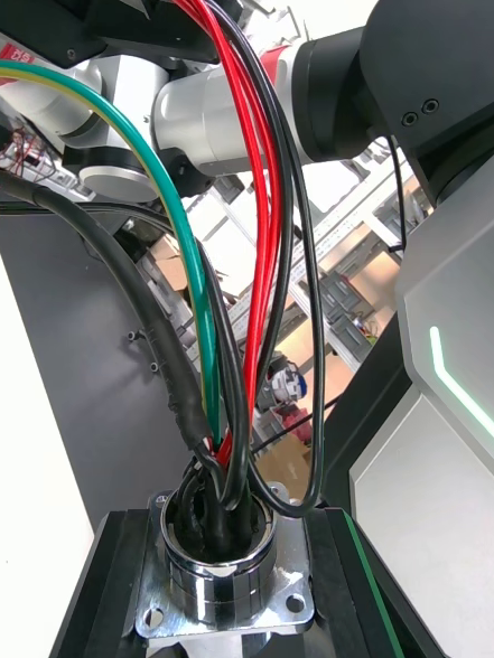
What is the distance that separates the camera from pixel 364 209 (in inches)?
137.05

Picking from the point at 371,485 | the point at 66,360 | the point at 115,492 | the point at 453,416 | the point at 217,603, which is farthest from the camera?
the point at 66,360

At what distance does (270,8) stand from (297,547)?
3844 mm

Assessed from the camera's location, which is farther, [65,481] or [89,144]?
[65,481]

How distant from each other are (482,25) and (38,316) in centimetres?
217.6

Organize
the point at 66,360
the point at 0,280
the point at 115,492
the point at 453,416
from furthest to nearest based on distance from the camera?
1. the point at 66,360
2. the point at 115,492
3. the point at 0,280
4. the point at 453,416

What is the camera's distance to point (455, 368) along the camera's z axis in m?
0.20

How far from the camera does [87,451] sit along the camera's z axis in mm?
1804

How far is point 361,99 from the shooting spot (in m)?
0.32

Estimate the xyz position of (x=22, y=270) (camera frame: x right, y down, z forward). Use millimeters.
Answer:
(-1145, -301, 2209)

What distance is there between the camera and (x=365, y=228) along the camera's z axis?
3613mm

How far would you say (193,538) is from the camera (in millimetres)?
94

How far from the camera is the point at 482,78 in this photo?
0.24 meters

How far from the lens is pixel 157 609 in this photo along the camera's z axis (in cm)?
8.7

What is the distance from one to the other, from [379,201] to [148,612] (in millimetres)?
3673

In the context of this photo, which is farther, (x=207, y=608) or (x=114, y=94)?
(x=114, y=94)

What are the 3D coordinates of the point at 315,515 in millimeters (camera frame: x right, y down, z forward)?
(16, 45, 106)

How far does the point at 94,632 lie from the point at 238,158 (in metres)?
0.36

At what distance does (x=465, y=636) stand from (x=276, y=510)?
180 millimetres

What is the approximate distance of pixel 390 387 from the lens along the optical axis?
0.24 metres

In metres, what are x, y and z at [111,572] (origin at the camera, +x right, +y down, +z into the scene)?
(-0.028, 0.050, 0.088)

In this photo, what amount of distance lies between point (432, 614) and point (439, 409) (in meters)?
0.11

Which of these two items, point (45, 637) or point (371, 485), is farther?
point (45, 637)
